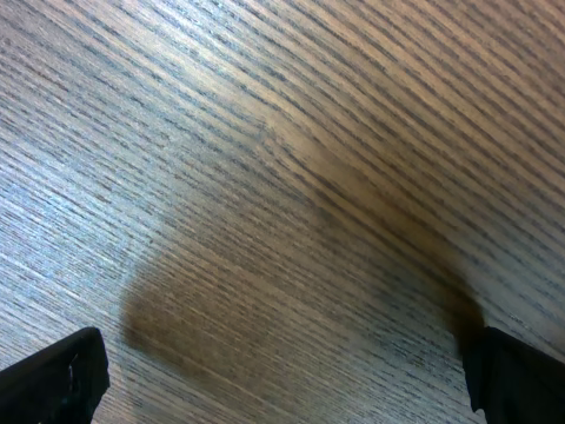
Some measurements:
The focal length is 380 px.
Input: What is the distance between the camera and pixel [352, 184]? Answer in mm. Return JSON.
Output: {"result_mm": 90}
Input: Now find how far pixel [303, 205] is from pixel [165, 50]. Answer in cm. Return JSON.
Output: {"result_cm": 4.7}
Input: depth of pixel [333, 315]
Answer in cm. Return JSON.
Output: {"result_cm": 9.8}
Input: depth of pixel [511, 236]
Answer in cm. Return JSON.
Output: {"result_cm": 9.0}
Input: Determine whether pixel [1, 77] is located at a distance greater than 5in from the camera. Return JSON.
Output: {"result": false}
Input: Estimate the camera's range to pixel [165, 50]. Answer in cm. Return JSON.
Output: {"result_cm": 8.7}
